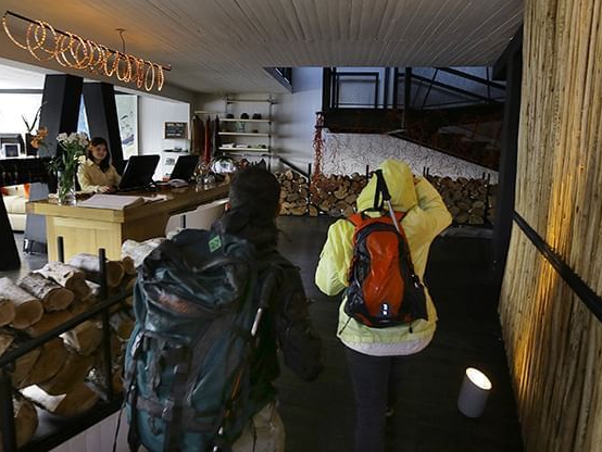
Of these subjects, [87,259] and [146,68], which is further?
[146,68]

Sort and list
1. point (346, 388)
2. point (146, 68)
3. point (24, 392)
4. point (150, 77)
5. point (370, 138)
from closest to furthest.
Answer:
point (24, 392) → point (346, 388) → point (146, 68) → point (150, 77) → point (370, 138)

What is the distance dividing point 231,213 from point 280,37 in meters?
4.09

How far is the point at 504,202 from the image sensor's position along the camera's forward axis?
4.59 m

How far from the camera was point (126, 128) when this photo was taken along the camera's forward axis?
1034 centimetres

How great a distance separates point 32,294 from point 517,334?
9.21ft

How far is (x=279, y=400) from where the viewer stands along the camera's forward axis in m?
2.64

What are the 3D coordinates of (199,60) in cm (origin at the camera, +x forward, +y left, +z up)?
(611, 146, 238)

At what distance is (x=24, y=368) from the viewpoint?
1668 mm

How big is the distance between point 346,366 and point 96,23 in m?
3.98

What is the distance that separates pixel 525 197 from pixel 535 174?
376mm

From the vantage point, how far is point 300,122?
10027mm

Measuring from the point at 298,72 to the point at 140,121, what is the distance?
3963 mm

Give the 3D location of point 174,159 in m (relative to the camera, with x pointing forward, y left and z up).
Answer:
(10.27, 3.03, 1.60)

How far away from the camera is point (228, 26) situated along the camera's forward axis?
14.2 ft

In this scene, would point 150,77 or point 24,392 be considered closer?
point 24,392

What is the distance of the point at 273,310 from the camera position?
1.32m

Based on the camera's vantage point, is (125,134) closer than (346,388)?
No

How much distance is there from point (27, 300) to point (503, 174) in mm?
4385

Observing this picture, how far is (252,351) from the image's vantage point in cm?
129

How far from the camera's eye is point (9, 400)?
4.95 feet

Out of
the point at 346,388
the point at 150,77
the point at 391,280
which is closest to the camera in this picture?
the point at 391,280

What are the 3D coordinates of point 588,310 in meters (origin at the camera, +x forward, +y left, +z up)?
(1.64, -1.04, -0.30)
